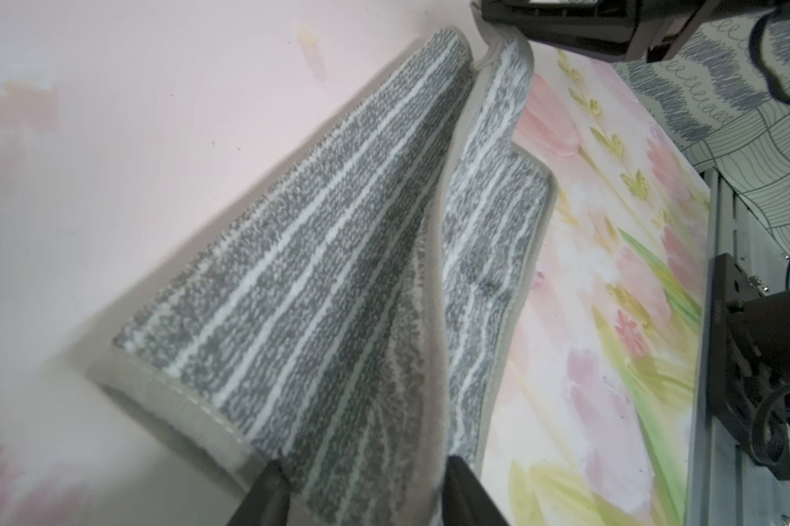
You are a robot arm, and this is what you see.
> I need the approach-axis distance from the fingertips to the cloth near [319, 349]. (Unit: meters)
About 0.04m.
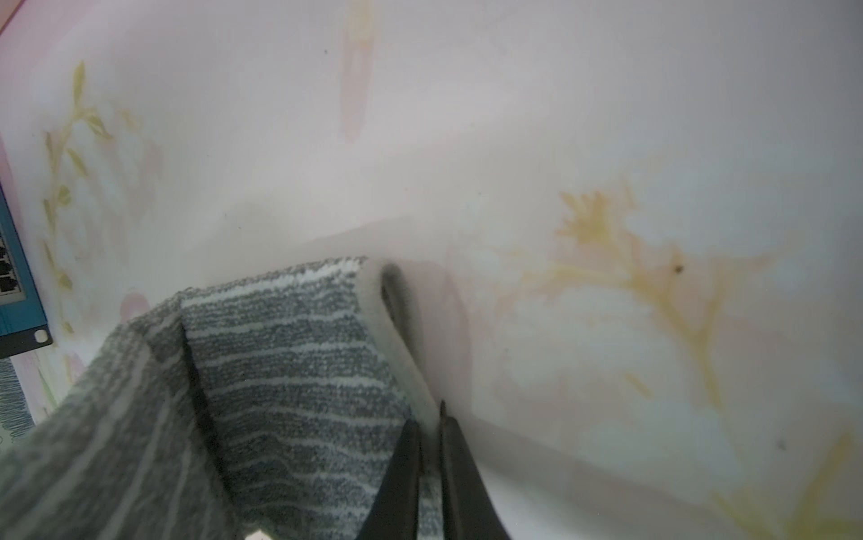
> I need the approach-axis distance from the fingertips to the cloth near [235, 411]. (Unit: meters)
About 0.02m.
